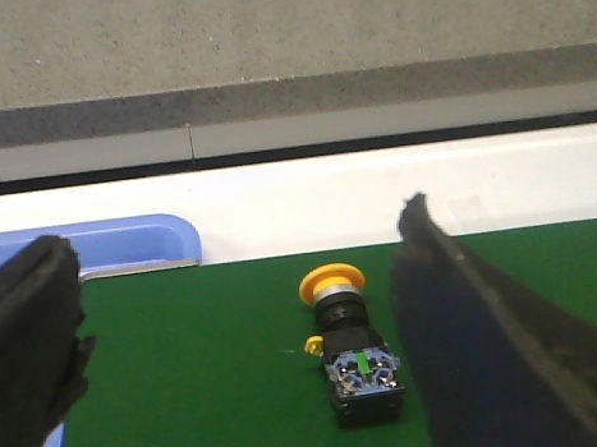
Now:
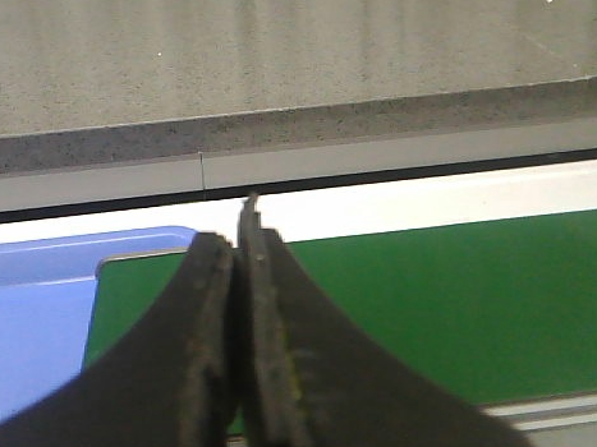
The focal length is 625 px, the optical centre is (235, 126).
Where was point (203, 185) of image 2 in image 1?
[193, 155]
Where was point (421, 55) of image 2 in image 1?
[432, 1]
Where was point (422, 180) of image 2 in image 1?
[427, 145]
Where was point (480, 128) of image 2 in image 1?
[494, 93]
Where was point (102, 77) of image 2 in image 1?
[77, 27]
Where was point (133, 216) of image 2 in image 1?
[118, 190]
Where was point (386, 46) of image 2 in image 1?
out of view
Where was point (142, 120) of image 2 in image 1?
[123, 93]
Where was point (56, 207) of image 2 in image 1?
[34, 179]
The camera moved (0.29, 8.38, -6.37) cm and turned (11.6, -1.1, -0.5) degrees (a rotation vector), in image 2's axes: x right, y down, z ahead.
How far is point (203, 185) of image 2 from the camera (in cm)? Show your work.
Same point in image 1: (193, 155)
Lens distortion: small
Without the rotation = (193, 155) rotated by (-11.6, 1.1, 0.5) degrees = (203, 284)
Parallax in y = 284 - 185 = 99 px
Pixels from centre = 284 - 126 = 158 px
Depth = (focal length * move down - pixels from centre * move ahead) / parallax = (625 * 8.38 - 158 * (-6.37)) / 99 = (5237.5 - (-1006.46)) / 99 = 6243.96 / 99 = 63.1 cm
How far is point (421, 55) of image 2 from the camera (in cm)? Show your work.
Same point in image 1: (432, 1)
Lens distortion: small
Without the rotation = (432, 1) rotated by (-11.6, 1.1, 0.5) degrees = (442, 131)
Parallax in y = 131 - 55 = 76 px
Pixels from centre = 131 - 126 = 5 px
Depth = (focal length * move down - pixels from centre * move ahead) / parallax = (625 * 8.38 - 5 * (-6.37)) / 76 = (5237.5 - (-31.85)) / 76 = 5269.35 / 76 = 69.3 cm
